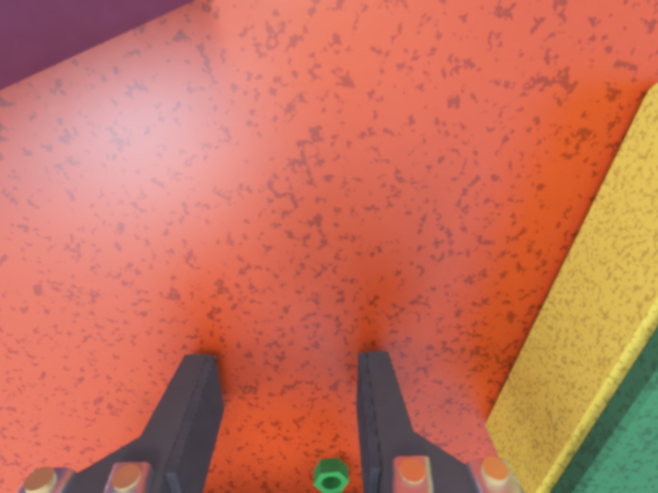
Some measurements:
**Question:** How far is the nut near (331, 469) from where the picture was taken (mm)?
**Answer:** 125

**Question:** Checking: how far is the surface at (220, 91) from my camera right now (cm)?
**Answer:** 8.1

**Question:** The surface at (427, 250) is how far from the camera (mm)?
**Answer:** 98

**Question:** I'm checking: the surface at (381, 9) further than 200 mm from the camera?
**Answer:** no

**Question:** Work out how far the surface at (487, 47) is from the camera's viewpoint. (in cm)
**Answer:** 7.9

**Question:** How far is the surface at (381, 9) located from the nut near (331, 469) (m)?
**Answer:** 0.123

